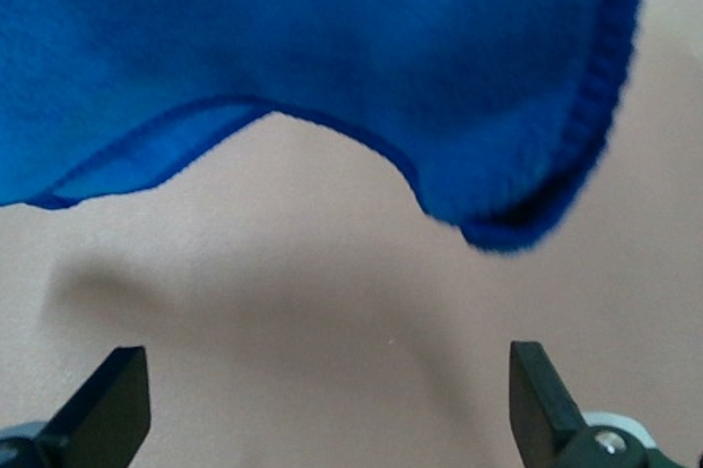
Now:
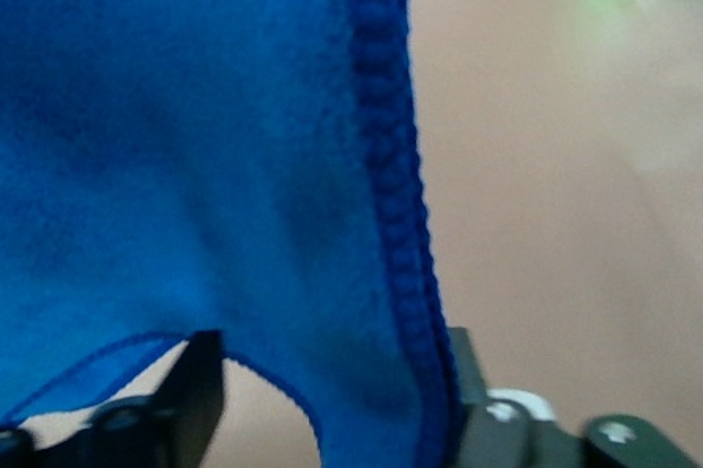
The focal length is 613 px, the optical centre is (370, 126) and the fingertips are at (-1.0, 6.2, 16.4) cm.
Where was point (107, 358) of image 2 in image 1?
[168, 132]
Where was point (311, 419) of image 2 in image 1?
[399, 166]
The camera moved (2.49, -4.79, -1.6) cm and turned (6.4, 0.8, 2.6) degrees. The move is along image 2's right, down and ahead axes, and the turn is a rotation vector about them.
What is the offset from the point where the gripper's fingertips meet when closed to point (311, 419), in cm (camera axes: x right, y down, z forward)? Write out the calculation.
In image 1: (399, 166)
Lens distortion: small
Without the rotation = (399, 166) rotated by (-6.4, -0.8, -2.6) degrees = (394, 234)
Parallax in y = 234 - 419 = -185 px
Pixels from centre = 234 - 126 = 108 px
Depth = (focal length * move down - pixels from centre * move ahead) / parallax = (613 * (-4.79) - 108 * (-1.6)) / (-185) = (-2936.27 - (-172.8)) / (-185) = -2763.47 / (-185) = 14.9 cm
Right of the camera = (x - centre x) * depth / focal length = (311 - 370) * 14.9 / 613 = -1.4 cm
Down from the camera = (y - centre y) * depth / focal length = (419 - 126) * 14.9 / 613 = 7.1 cm
Offset = (right, down, depth) - fingertips = (-1.4, 7.1, 14.9) - (-1.0, 6.2, 16.4) = (-0.4, 0.9, -1.5) cm
Would closing now pinch that exact spot? yes
